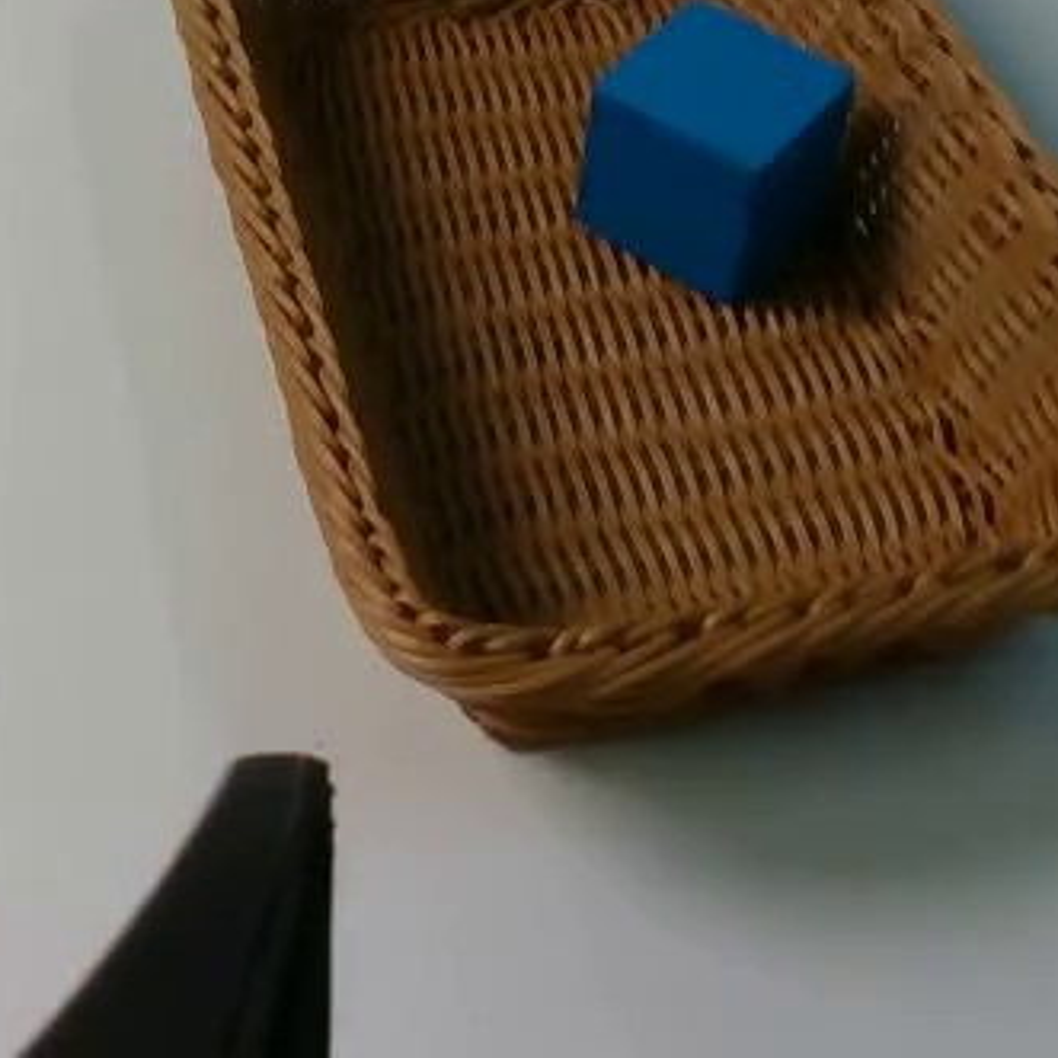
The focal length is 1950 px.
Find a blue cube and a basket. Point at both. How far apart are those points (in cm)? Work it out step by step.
Blue cube: pixel (717, 123), depth ~ 49.5 cm
Basket: pixel (618, 500), depth ~ 48.5 cm
Offset in the image plane ~ 9.8 cm
Depth offset = 49.5 - 48.5 = 1.0 cm
Distance = sqrt(offset in the image plane**2 + depth offset**2) = sqrt(9.8**2 + 1.0**2) = 9.9 cm
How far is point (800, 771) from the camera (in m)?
0.446
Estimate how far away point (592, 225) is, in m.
0.538
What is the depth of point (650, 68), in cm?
50.8
